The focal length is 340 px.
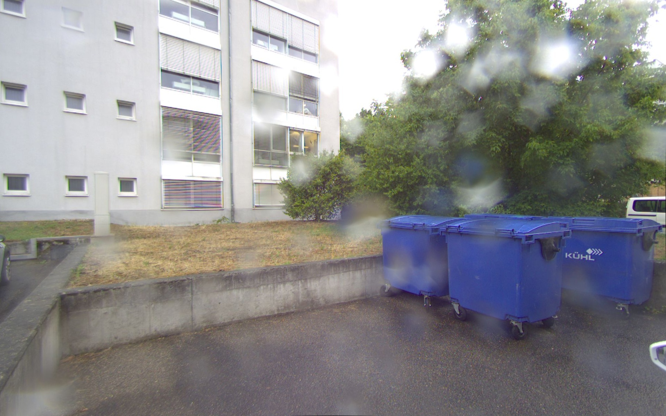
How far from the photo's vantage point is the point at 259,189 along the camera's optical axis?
1803 cm

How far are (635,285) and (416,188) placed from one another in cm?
652

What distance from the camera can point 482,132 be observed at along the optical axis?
8.32 m

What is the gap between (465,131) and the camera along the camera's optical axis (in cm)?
849

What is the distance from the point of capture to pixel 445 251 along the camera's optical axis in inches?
184

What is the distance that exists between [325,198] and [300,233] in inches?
198

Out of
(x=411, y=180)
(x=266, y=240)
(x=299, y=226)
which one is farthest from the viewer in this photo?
(x=299, y=226)

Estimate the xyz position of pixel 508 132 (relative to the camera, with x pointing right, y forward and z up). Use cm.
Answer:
(445, 879, 192)

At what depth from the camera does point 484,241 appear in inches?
162

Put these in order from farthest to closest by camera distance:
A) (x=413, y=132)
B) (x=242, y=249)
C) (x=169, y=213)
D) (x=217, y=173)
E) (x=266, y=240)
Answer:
(x=217, y=173)
(x=169, y=213)
(x=413, y=132)
(x=266, y=240)
(x=242, y=249)

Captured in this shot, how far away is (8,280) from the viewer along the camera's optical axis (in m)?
6.46

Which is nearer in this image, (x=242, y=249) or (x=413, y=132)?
(x=242, y=249)

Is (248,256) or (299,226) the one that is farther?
(299,226)

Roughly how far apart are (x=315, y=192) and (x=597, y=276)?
10.8 metres

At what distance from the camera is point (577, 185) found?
30.4 ft

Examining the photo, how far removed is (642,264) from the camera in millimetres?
4766

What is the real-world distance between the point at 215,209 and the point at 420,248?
44.8 ft

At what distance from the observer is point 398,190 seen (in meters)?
11.1

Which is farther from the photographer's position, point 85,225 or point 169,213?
point 169,213

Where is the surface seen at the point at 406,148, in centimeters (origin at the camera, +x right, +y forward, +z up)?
(197, 952, 166)

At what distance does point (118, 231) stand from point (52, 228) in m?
1.67

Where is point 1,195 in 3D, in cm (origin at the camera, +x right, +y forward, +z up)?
(-1158, 1186, 52)

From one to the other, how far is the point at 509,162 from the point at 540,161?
1042mm
